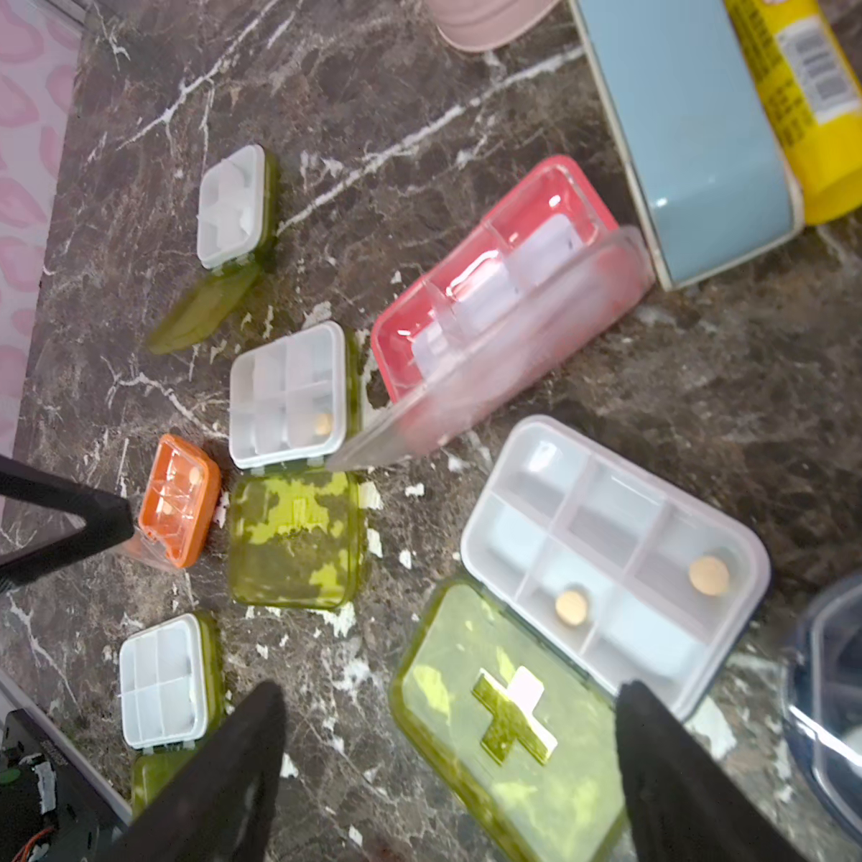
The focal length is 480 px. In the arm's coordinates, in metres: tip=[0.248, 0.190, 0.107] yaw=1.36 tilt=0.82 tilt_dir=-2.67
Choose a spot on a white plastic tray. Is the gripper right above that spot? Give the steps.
White plastic tray: pixel (611, 552)
Spot straight below the gripper: (585, 625)
Offset right in the image ≈ 0.010 m
Offset up in the image ≈ 0.022 m
Image right, in the arm's axes = (cos(yaw), sin(yaw)) = (cos(1.36), sin(1.36)) = (0.209, 0.978)
Image up, in the arm's axes = (-sin(yaw), cos(yaw)) = (-0.978, 0.209)
Move = offset right × image right + offset up × image up = 0.010 × (0.209, 0.978) + 0.022 × (-0.978, 0.209) = (-0.019, 0.014) m
New position = tip + move = (0.248, 0.190) + (-0.019, 0.014) = (0.229, 0.204) m
Distance to move = √((-0.019)² + 0.014²) = 0.024 m
Lined up (within 0.02 m)? 0.024 ≥ 0.02, so no
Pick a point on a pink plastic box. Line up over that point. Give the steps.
Pink plastic box: pixel (506, 283)
Spot straight below the gripper: (585, 625)
Offset right in the image ≈ -0.033 m
Offset up in the image ≈ 0.126 m
Image right, in the arm's axes = (cos(yaw), sin(yaw)) = (cos(1.36), sin(1.36)) = (0.209, 0.978)
Image up, in the arm's axes = (-sin(yaw), cos(yaw)) = (-0.978, 0.209)
Move = offset right × image right + offset up × image up = -0.033 × (0.209, 0.978) + 0.126 × (-0.978, 0.209) = (-0.130, -0.006) m
New position = tip + move = (0.248, 0.190) + (-0.130, -0.006) = (0.118, 0.184) m
Distance to move = √((-0.130)² + (-0.006)²) = 0.130 m
Lined up before the move (within 0.02 m)? 0.130 ≥ 0.02, so no
